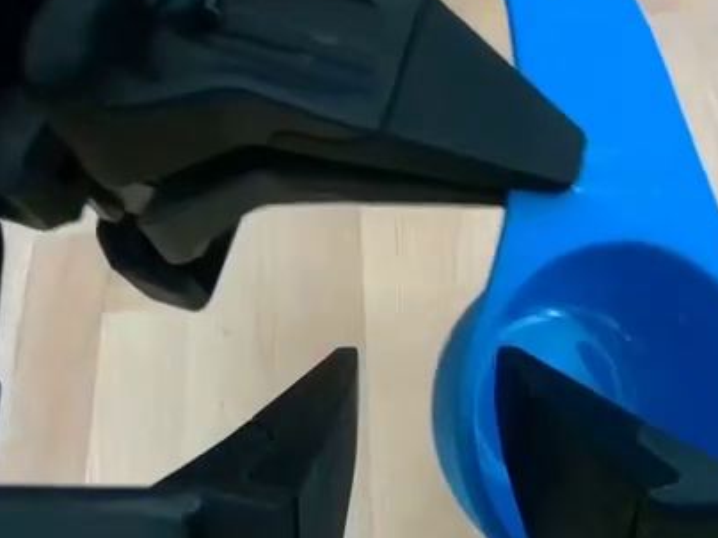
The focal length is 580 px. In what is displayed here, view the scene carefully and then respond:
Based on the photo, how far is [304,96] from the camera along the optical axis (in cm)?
9.1

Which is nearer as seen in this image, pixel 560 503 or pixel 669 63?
pixel 560 503

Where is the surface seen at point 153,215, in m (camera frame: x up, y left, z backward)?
(0.012, 0.045, -0.126)

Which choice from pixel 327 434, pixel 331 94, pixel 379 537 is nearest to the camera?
pixel 327 434

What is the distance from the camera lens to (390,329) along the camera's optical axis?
0.28m

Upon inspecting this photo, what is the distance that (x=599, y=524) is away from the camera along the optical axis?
0.07 meters

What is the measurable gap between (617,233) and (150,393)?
24.9cm

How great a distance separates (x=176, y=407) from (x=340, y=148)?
0.737 ft

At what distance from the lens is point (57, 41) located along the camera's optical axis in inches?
3.11

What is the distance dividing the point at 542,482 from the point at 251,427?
4.2 centimetres

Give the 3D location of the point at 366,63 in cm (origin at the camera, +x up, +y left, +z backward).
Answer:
(3.3, -0.1, -9.2)

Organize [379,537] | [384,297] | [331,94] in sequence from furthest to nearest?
[384,297]
[379,537]
[331,94]

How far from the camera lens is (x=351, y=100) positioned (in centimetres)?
9.1

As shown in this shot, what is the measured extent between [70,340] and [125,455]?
7.0 cm

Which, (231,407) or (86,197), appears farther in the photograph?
(231,407)

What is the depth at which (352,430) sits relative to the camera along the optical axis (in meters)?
0.10

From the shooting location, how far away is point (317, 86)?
9.1cm

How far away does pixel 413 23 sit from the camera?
9.2cm

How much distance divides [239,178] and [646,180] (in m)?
0.08

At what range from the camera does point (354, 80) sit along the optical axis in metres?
0.09

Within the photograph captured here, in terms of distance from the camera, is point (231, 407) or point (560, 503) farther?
point (231, 407)

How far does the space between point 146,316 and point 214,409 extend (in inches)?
2.48

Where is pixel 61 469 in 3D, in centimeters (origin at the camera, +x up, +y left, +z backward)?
(-9.9, 14.6, -28.4)
